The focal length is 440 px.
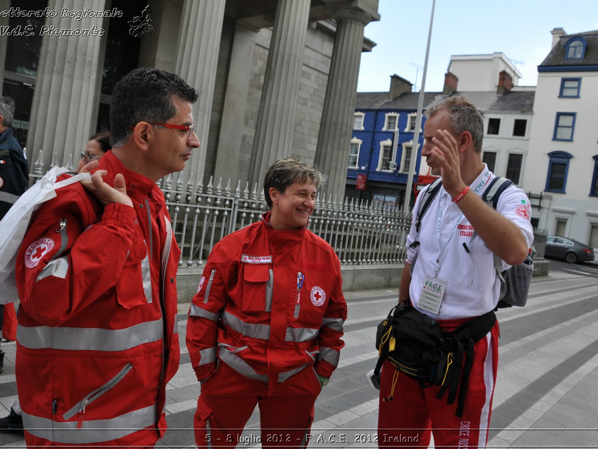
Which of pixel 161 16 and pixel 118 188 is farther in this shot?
pixel 161 16

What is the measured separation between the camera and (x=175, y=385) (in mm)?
4068

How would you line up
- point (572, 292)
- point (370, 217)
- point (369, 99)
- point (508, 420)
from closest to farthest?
point (508, 420) → point (370, 217) → point (572, 292) → point (369, 99)

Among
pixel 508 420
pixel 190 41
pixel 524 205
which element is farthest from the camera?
pixel 190 41

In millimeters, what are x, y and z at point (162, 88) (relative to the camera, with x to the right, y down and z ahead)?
(-509, -505, 1666)

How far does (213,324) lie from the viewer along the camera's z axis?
239 centimetres

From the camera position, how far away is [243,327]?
7.63 ft

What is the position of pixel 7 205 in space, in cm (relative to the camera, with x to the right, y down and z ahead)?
(-235, -15, 364)

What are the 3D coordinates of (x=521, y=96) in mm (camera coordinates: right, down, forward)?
(17672, -10122, 34619)

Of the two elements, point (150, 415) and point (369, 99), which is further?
point (369, 99)

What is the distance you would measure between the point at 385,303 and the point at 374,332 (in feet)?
7.16

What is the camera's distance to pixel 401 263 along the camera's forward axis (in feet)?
35.7

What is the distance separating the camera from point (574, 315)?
33.8 ft

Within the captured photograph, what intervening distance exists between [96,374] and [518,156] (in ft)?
123

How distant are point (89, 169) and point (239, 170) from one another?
1293 centimetres

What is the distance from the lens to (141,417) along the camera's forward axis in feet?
5.29

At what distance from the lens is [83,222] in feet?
4.74

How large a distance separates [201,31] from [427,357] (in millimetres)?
7942

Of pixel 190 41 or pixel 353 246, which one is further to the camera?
pixel 353 246

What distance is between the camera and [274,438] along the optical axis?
7.67 feet

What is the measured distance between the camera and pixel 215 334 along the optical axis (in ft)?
7.84

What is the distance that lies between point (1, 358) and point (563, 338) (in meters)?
8.50

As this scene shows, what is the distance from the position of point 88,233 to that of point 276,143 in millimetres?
9228
